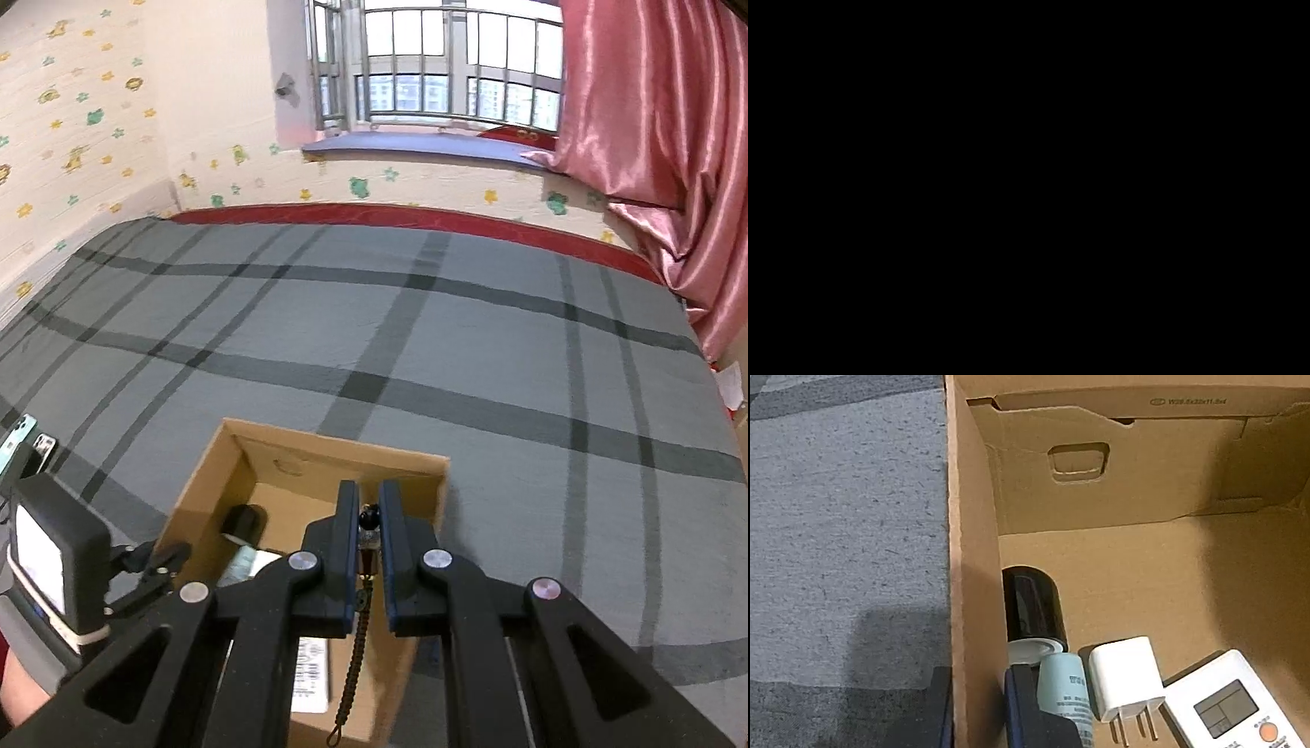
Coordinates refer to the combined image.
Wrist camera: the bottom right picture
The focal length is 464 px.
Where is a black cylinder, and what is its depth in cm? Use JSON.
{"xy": [1032, 603], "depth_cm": 20.2}
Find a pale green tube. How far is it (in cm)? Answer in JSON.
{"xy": [1064, 693], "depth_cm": 18.5}
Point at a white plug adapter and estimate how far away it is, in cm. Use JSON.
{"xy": [1125, 682], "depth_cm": 18.3}
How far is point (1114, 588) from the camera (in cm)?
23.4
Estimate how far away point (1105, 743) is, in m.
0.19
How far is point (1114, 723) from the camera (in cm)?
18.9
